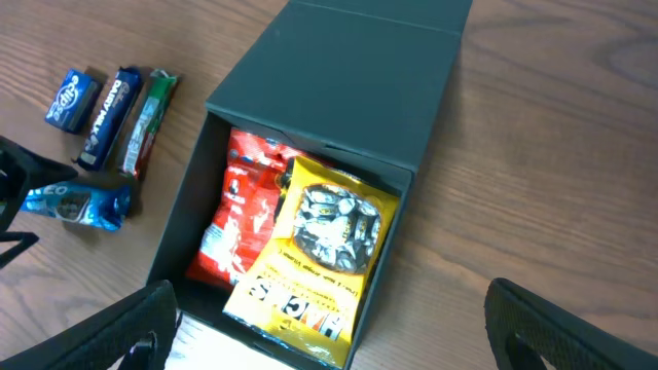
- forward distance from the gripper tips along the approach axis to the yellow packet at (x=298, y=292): 150mm
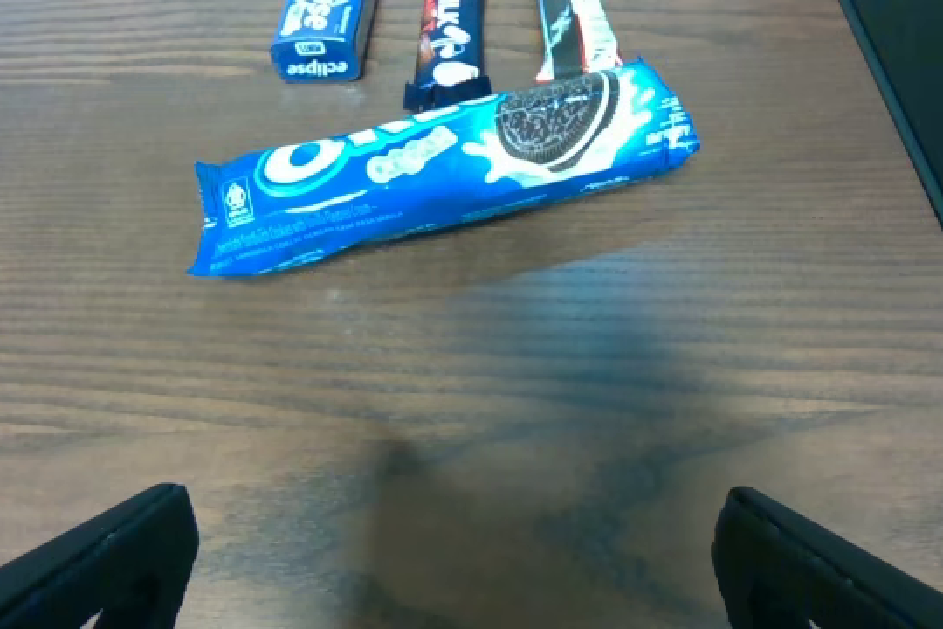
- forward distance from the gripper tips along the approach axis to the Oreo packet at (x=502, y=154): 127mm
